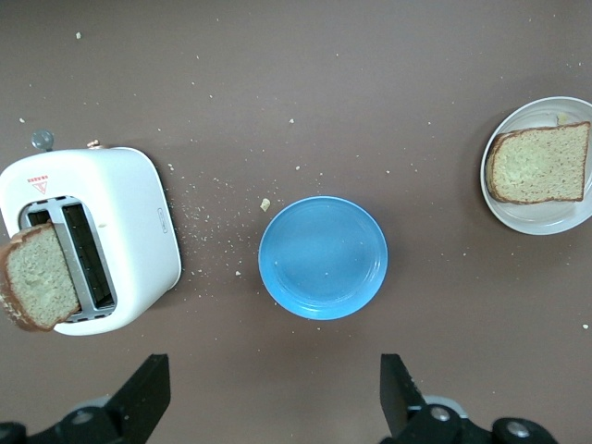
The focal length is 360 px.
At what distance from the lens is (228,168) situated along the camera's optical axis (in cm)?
54.7

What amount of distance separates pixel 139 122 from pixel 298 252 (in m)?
0.311

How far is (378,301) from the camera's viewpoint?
58.5 cm

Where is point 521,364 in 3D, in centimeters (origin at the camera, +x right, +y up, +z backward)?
(37.6, -23.5, -60.2)

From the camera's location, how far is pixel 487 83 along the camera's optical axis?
1.682 feet

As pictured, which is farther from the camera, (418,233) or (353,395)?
(353,395)

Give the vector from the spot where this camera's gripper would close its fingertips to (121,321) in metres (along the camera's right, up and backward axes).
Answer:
(-0.204, -0.053, -0.266)

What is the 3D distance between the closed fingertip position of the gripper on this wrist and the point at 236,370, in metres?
0.500

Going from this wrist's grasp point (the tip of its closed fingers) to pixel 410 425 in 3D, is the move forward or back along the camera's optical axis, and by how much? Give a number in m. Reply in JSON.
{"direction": "back", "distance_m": 0.065}

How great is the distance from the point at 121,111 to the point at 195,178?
5.73 inches

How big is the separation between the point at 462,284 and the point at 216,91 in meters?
0.485

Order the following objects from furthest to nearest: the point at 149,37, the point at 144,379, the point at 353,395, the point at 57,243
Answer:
the point at 353,395, the point at 149,37, the point at 57,243, the point at 144,379

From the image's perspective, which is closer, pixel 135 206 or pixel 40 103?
pixel 135 206

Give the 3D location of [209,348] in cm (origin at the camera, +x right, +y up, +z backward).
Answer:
(-15.3, -20.9, -61.1)

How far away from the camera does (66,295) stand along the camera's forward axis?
413mm

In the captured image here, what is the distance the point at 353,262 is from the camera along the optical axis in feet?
1.845

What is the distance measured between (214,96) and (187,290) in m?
0.310

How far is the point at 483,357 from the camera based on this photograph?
1.972 feet

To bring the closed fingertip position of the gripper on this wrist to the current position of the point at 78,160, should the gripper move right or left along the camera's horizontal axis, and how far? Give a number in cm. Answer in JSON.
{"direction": "left", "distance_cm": 23.4}

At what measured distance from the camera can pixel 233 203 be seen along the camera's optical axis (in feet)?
1.830

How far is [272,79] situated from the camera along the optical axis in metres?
0.518

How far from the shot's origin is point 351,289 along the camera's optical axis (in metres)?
0.570

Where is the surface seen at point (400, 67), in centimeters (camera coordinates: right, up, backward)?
(14.6, 22.8, -51.1)

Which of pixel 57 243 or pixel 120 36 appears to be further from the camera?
pixel 120 36

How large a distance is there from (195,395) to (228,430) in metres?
0.090

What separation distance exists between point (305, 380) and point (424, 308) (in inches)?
9.32

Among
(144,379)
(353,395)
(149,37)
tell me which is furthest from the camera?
(353,395)
